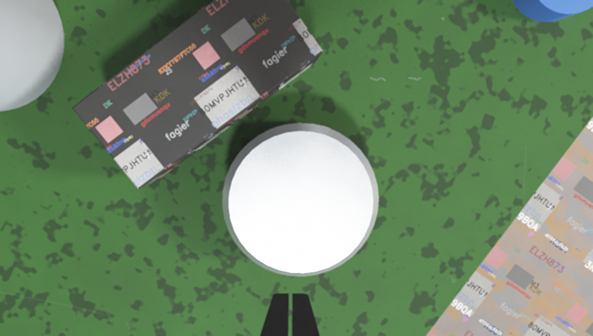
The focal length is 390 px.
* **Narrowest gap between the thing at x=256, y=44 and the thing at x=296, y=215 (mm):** 14 millimetres
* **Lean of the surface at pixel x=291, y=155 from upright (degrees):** 90°
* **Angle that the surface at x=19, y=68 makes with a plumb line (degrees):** 1°
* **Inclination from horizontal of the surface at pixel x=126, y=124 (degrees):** 0°
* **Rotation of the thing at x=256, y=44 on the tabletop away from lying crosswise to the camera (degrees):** 36°
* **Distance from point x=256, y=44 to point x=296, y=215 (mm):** 89 millimetres
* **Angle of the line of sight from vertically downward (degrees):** 8°
